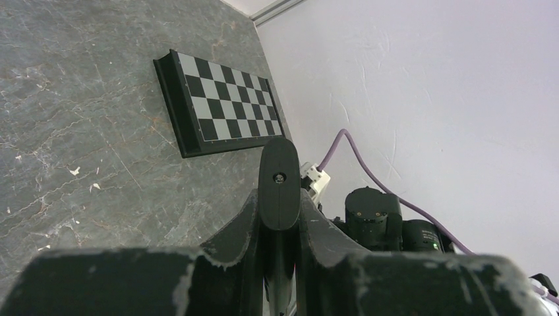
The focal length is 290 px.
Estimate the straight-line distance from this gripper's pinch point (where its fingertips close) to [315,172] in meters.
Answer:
0.262

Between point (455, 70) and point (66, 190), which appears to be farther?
point (455, 70)

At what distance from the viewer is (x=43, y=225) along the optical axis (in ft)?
0.834

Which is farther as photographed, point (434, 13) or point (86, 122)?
point (434, 13)

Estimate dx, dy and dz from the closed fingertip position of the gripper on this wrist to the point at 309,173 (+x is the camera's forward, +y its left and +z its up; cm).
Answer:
(25.1, -3.8, -0.2)

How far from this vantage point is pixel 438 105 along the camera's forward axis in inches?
28.24

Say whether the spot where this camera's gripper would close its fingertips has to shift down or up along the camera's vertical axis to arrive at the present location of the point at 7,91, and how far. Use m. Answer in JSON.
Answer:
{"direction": "up", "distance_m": 0.081}

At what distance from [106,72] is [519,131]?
2.730ft

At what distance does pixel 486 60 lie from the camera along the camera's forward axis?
0.666 m

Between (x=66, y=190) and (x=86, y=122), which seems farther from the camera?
(x=86, y=122)

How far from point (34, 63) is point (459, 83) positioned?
2.624ft

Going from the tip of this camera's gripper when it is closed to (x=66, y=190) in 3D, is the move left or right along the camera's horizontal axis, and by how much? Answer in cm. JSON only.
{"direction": "left", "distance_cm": 21.3}

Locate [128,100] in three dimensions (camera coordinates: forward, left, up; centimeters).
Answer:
(37.1, 20.4, 7.7)

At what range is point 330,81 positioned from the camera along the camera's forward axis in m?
0.812

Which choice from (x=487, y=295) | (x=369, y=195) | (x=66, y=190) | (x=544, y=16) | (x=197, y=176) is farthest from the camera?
(x=544, y=16)

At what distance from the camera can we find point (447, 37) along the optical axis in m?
0.690

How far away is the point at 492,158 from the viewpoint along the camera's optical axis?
68.7cm

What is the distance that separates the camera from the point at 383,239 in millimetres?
366

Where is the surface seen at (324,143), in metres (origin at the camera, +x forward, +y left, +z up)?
(0.840, -0.119, 0.045)

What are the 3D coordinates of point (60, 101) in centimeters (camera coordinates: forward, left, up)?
(29.6, 23.5, 6.0)

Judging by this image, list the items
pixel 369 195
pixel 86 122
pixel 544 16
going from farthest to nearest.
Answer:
pixel 544 16 → pixel 369 195 → pixel 86 122

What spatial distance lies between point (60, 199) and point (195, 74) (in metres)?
0.262

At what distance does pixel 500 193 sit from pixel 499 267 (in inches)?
32.71

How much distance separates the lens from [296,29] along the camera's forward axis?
0.829 m

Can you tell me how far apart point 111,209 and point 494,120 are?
0.798 meters

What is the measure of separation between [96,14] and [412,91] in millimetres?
684

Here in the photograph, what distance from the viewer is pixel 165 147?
0.404m
